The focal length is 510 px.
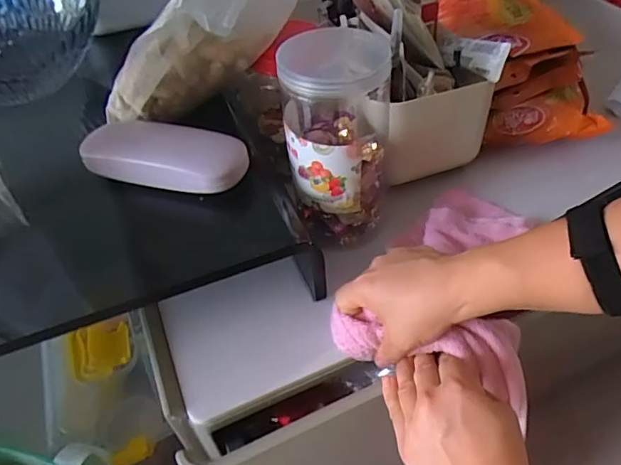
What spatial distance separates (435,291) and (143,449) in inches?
15.07

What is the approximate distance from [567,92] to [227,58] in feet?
1.352

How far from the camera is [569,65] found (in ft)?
1.949

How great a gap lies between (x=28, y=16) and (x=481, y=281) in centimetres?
63.5

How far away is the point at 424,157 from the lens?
55.2cm

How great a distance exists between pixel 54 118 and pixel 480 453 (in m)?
0.703

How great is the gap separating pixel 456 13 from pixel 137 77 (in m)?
0.441

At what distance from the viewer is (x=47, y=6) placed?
648 millimetres

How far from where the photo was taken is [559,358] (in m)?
0.619

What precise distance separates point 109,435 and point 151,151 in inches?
13.23

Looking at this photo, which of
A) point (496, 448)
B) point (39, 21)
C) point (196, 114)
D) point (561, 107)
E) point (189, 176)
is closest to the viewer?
point (496, 448)

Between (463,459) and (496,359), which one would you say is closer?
(463,459)

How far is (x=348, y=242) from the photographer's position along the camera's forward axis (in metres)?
0.532

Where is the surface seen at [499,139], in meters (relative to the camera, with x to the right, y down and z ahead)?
(0.231, -0.114, 0.610)

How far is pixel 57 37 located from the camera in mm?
538

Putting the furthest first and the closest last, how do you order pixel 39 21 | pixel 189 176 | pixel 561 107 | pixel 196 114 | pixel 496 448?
pixel 39 21 > pixel 561 107 > pixel 196 114 > pixel 189 176 > pixel 496 448

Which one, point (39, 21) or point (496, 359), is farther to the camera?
point (39, 21)

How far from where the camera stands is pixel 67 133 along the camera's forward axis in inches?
30.31

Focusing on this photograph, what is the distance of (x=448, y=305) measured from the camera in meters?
0.373

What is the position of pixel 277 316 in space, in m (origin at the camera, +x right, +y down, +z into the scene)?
(-0.031, 0.080, 0.489)

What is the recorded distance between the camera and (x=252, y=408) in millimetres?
434

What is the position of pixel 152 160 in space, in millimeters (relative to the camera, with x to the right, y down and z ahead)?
(-136, -63, 455)
